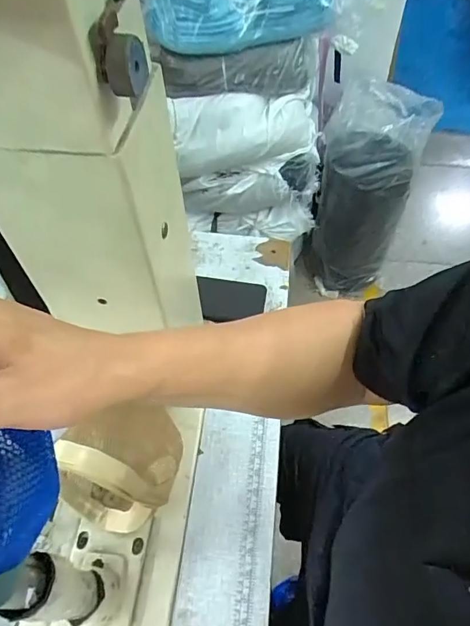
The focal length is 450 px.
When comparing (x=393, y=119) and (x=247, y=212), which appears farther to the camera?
(x=247, y=212)

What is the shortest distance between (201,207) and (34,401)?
125.7 centimetres

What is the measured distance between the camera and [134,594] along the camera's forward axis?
549 millimetres

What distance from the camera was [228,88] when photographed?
115.1cm

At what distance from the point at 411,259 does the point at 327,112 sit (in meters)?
0.643

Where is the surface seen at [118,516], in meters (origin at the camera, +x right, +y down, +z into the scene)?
(-0.148, 0.260, 0.587)

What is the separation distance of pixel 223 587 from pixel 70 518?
8.78 inches

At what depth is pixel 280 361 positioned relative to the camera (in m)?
0.321

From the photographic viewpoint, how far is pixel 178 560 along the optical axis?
0.585 metres

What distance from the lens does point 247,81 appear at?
1128 mm

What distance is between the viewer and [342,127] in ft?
3.962

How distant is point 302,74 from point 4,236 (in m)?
0.926

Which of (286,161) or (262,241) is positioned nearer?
(262,241)

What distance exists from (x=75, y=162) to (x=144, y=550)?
48.1 cm

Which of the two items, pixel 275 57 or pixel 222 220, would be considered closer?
pixel 275 57

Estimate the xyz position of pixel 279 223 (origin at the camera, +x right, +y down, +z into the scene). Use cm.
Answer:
(14.6, -29.2, 144.7)

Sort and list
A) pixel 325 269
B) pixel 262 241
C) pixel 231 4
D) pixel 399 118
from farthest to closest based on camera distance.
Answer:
pixel 325 269, pixel 399 118, pixel 231 4, pixel 262 241

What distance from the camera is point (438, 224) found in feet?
6.011

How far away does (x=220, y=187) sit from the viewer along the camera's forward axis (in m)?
1.358

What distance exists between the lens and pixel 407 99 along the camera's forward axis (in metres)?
1.118

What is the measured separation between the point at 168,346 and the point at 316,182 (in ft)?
3.993

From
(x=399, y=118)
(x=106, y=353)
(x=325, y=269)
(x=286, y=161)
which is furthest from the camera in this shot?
(x=325, y=269)

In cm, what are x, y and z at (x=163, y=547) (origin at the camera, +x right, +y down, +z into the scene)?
(-9.2, 30.3, 59.0)
